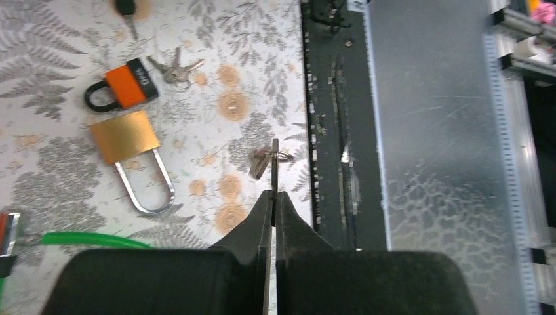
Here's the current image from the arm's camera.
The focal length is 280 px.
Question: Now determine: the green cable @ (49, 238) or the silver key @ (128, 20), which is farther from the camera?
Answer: silver key

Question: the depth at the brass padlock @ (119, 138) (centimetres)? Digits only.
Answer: 29.8

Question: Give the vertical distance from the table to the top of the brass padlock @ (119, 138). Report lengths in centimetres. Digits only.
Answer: 1.8

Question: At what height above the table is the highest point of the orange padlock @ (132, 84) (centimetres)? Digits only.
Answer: 2.4

